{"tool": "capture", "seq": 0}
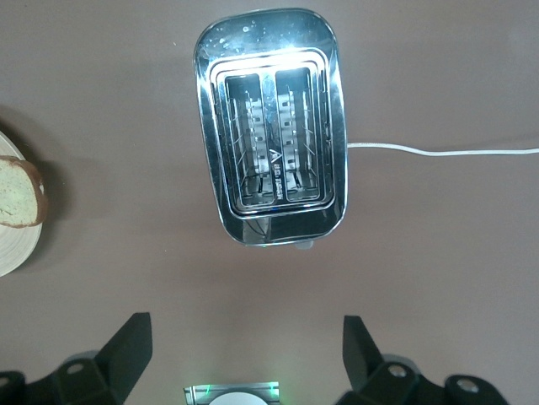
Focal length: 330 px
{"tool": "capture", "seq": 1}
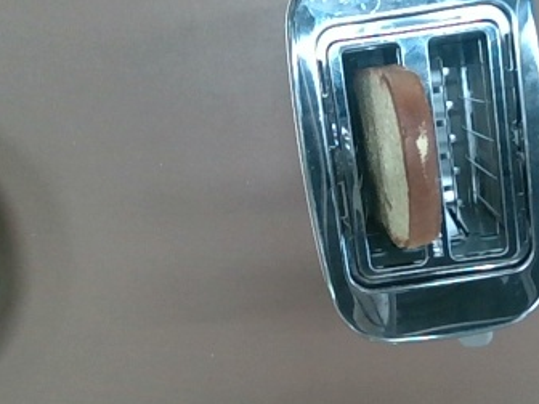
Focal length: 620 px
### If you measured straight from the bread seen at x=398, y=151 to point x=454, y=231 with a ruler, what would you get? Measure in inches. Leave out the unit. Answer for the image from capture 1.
6.0

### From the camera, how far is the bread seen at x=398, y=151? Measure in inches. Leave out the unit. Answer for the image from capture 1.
12.8

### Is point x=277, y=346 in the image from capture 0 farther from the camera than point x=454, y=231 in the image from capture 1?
Yes.

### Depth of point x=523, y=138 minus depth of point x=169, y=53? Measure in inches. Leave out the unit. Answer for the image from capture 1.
-8.0

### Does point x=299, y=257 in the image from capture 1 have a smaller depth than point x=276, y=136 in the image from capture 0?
No.

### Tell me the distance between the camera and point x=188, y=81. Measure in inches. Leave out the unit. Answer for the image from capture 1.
22.4

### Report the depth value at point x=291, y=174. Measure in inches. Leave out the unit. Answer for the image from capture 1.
22.5

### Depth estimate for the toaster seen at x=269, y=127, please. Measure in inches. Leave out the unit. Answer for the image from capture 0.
13.8

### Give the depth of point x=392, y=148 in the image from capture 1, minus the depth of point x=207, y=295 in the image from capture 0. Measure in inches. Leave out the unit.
-10.6

